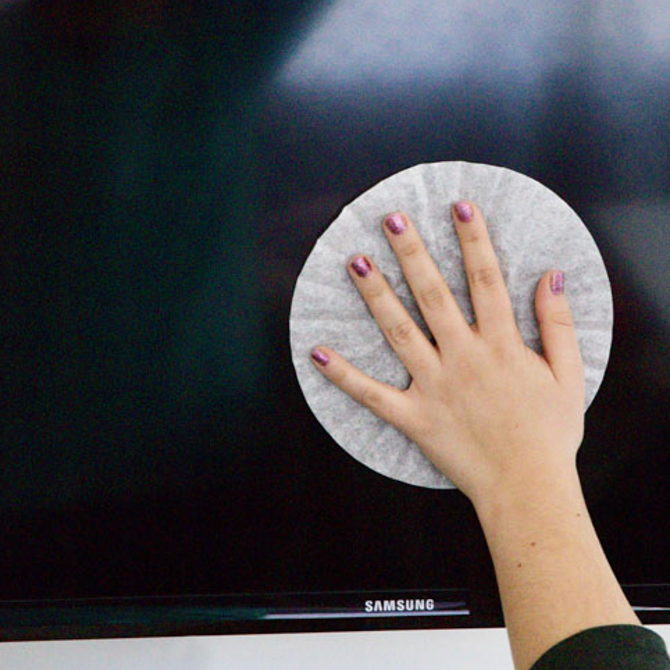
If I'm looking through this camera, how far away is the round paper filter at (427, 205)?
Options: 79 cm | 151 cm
79 cm
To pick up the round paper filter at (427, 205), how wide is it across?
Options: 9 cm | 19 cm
19 cm
